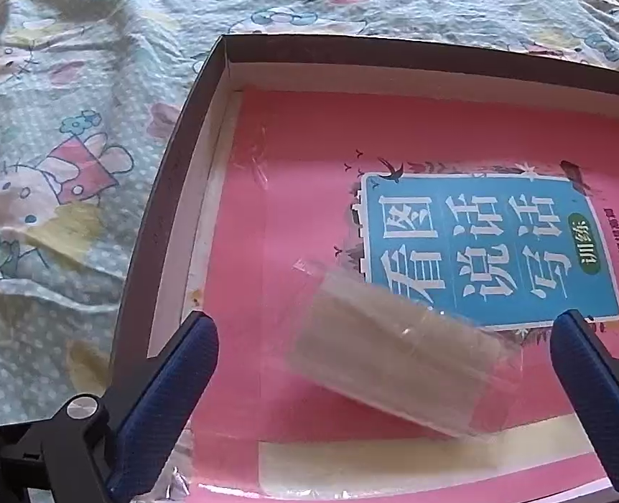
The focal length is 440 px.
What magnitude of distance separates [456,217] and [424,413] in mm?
94

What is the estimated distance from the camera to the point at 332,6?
31.0 cm

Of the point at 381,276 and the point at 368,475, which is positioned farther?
the point at 381,276

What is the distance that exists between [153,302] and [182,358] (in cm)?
6.3

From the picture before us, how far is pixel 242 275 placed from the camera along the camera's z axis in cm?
18.6

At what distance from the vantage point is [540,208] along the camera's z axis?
0.652 ft

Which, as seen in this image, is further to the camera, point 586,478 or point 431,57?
point 431,57

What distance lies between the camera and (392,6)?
1.008 ft

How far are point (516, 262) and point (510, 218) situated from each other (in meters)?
0.024

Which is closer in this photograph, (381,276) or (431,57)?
(381,276)

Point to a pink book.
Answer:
(311, 146)

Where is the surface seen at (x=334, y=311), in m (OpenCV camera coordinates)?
(0.009, 0.021, 0.157)

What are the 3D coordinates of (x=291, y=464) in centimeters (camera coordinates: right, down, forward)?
(-0.9, 7.7, 14.6)

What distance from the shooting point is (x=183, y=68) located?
0.261 meters

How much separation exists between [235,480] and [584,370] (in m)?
0.119

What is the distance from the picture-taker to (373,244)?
0.192 metres

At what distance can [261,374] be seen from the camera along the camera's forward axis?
16.4 centimetres

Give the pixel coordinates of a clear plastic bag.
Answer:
[401,354]

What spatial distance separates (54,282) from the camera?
0.175 m

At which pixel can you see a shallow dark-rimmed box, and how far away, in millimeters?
[167,189], 171 millimeters
